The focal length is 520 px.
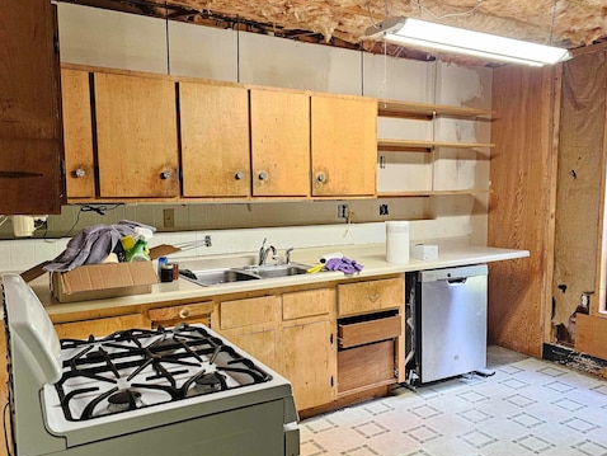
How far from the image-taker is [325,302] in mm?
3140

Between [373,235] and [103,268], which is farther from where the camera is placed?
[373,235]

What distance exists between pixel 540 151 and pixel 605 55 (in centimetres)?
83

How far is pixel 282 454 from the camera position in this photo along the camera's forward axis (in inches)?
48.4

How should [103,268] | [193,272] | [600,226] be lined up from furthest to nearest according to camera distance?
[600,226] → [193,272] → [103,268]

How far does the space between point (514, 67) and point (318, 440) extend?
3357mm

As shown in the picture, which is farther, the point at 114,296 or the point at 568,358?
the point at 568,358

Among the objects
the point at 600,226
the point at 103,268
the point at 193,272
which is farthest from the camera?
the point at 600,226

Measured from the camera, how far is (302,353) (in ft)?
10.1

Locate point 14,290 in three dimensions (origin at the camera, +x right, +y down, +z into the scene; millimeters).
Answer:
(-688, 150, 1303)

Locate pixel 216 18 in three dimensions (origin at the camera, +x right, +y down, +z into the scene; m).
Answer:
(-0.55, -1.33, 3.41)

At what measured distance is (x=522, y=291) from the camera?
4300 millimetres

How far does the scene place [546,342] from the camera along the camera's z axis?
411 cm

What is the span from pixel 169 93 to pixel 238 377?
82.9 inches

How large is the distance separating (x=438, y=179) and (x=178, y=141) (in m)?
2.34

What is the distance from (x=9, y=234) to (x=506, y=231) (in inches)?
145

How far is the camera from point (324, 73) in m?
3.86

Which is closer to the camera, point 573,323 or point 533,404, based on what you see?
point 533,404

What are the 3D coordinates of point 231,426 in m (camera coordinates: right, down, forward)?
(-0.16, 0.44, 1.17)

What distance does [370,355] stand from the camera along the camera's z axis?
11.0 ft

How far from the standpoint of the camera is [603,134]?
3.69m

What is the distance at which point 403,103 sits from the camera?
380 cm

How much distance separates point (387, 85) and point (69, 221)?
2506 mm
